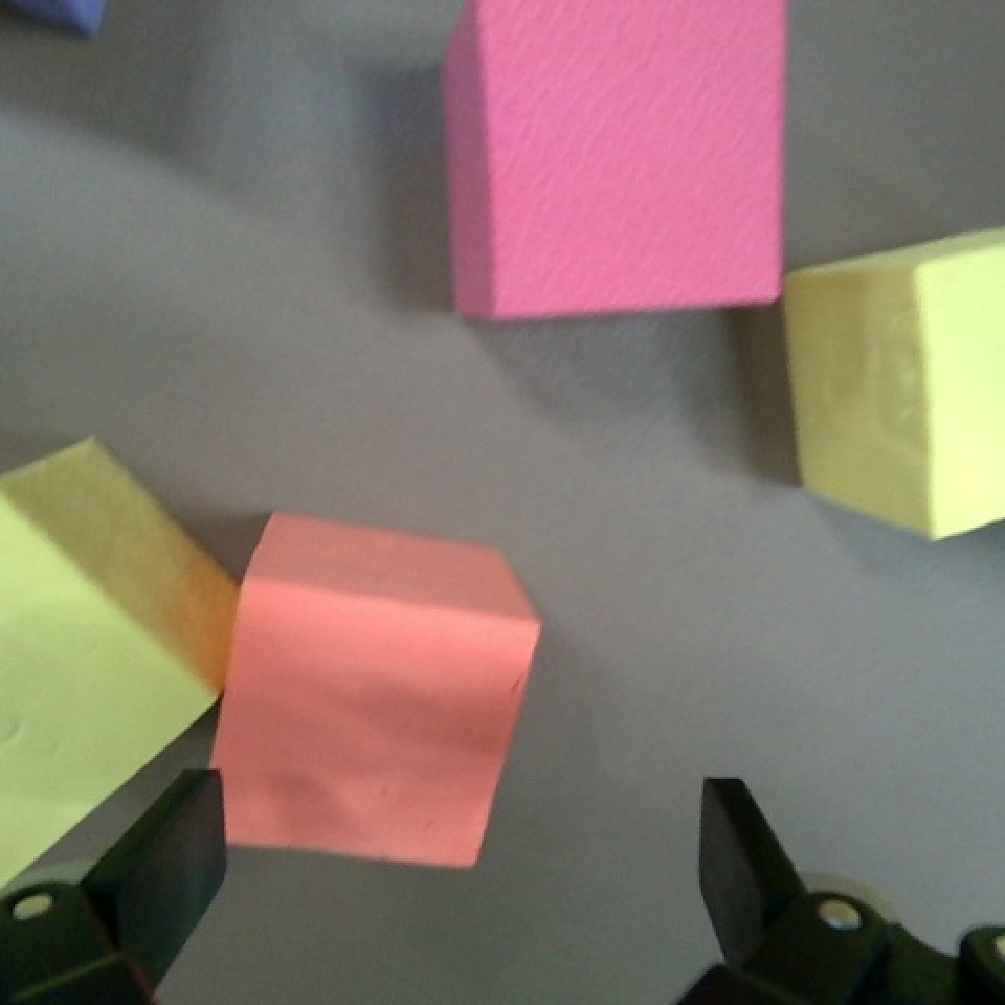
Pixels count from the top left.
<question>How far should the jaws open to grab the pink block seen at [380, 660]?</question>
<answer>Something like 2.3in.</answer>
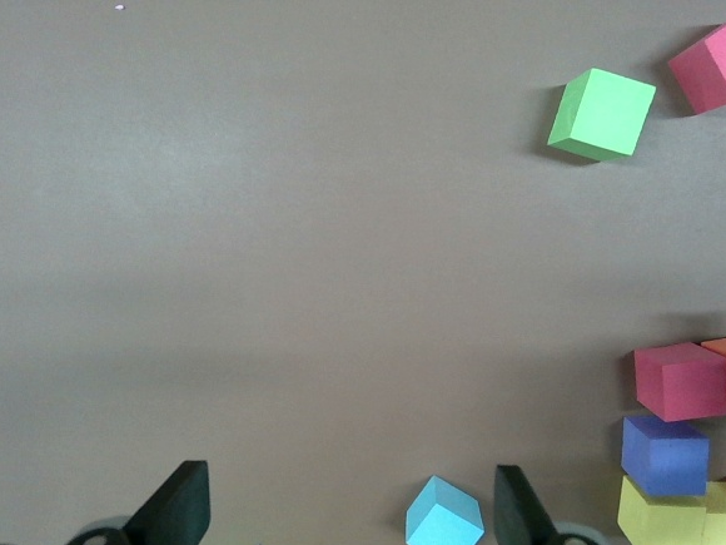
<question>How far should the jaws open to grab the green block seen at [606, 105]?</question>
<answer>Something like 3.1in.</answer>
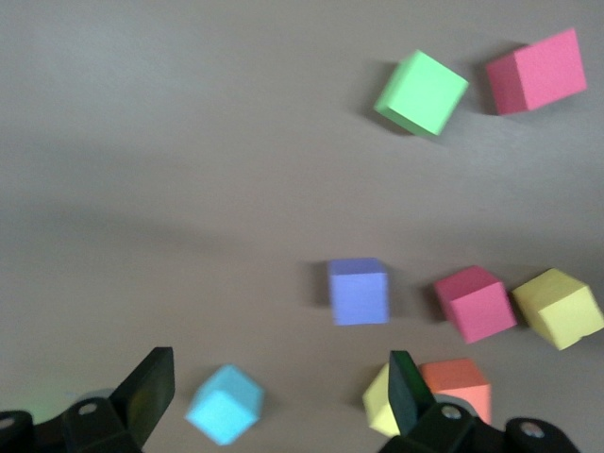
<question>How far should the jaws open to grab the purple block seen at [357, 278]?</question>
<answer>Something like 2.5in.</answer>
